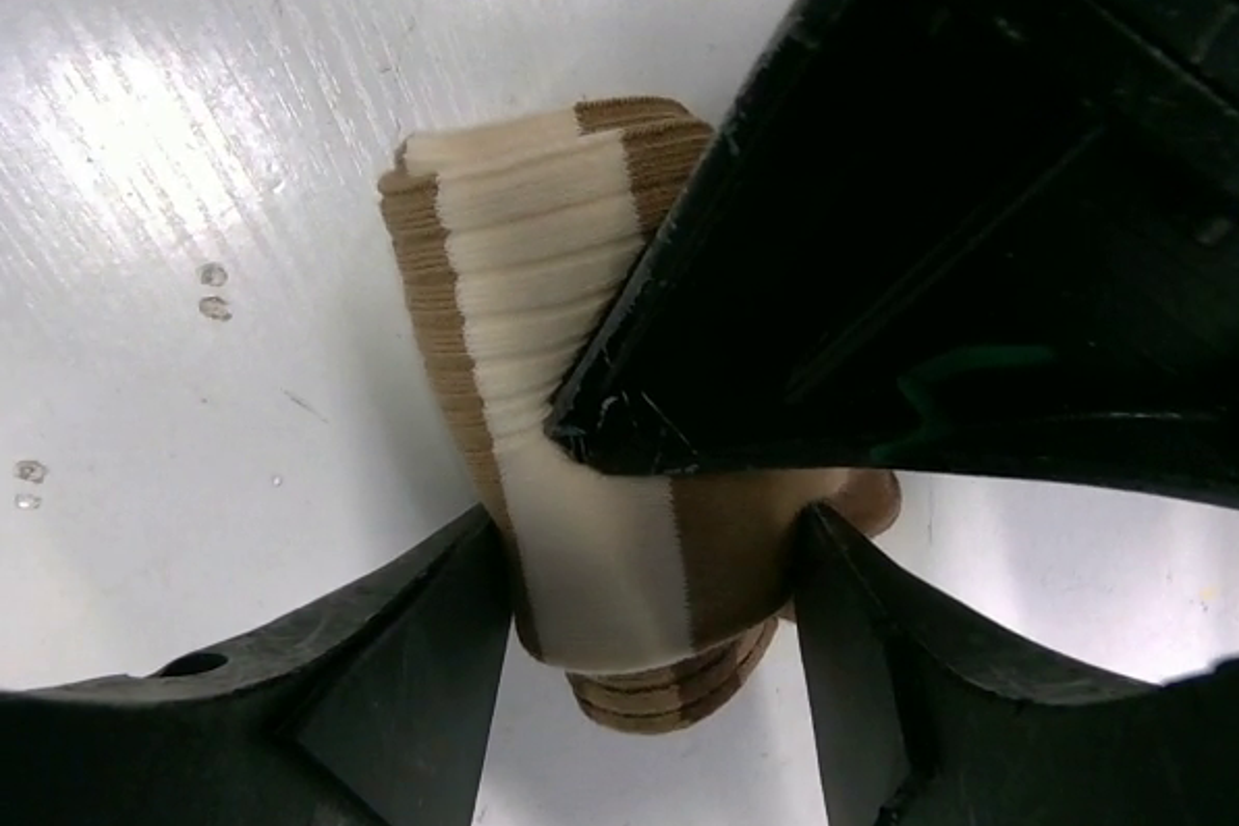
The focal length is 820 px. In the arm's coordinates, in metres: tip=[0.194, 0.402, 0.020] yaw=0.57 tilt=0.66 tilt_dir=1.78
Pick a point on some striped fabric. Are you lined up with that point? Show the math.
Striped fabric: at (648, 582)
Going straight down, the gripper lands at: (652, 514)
Offset right in the picture ≈ -0.007 m
Offset up in the picture ≈ 0.001 m
Picture right, in the arm's axes = (cos(yaw), sin(yaw)) = (cos(0.57), sin(0.57)) = (0.842, 0.540)
Picture up, in the arm's axes = (-sin(yaw), cos(yaw)) = (-0.540, 0.842)
Move = offset right × picture right + offset up × picture up = -0.007 × (0.842, 0.540) + 0.001 × (-0.540, 0.842) = (-0.006, -0.003) m
New position = tip + move = (0.194, 0.402) + (-0.006, -0.003) = (0.188, 0.399) m
Length of the move = √((-0.006)² + (-0.003)²) = 0.007 m
Lined up (within 0.02 m)? 0.007 < 0.02, so yes
